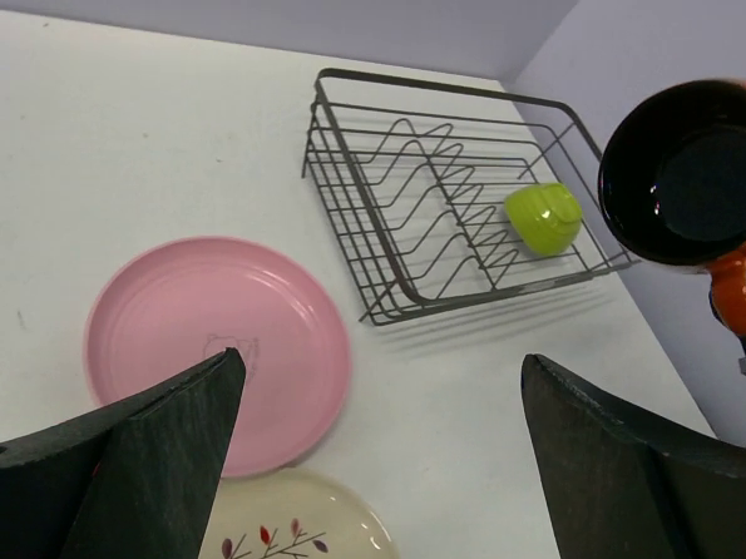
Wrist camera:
distance from fingertips to the orange-red cup ... 6.4 inches.
the pink plate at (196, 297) distance from fingertips ... 12.2 inches.
